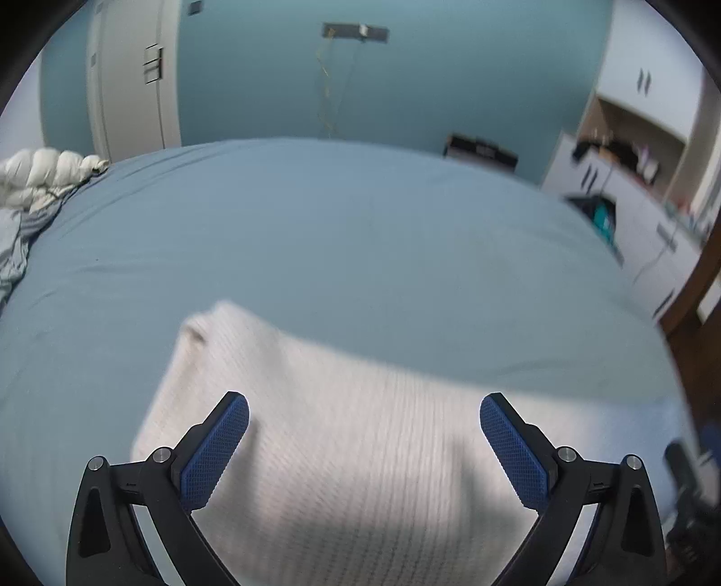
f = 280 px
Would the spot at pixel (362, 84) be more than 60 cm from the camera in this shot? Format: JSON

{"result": true}

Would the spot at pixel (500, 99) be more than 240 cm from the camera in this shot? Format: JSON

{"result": false}

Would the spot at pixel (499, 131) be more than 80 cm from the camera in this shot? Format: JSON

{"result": true}

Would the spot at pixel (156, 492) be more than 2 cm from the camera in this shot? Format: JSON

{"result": true}

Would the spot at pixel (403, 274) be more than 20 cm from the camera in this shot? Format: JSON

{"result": true}

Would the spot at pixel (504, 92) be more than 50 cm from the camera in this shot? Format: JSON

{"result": true}

